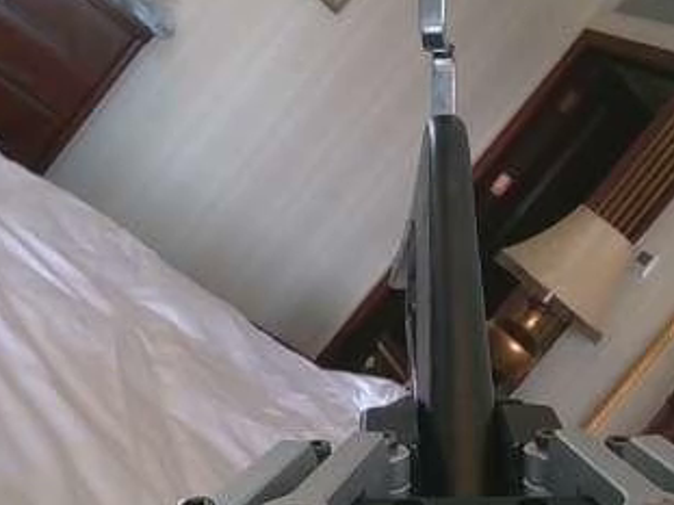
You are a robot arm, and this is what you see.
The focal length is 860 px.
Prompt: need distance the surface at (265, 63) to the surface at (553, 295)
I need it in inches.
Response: Roughly 63.7 inches

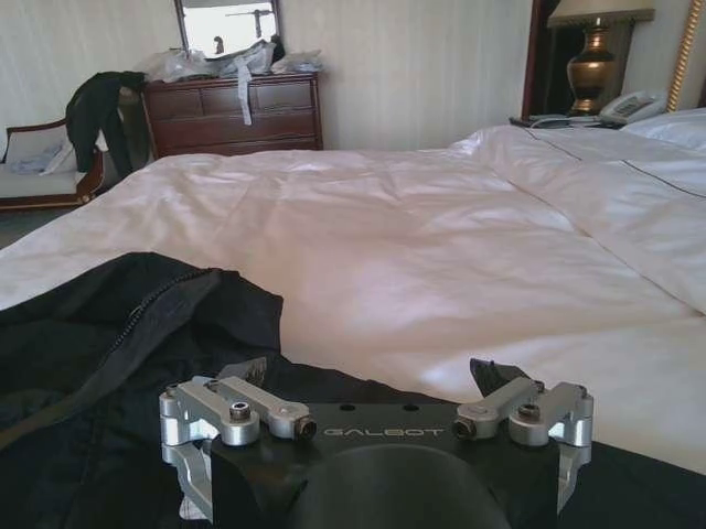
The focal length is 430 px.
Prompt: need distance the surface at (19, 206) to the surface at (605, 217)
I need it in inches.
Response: Roughly 131.2 inches

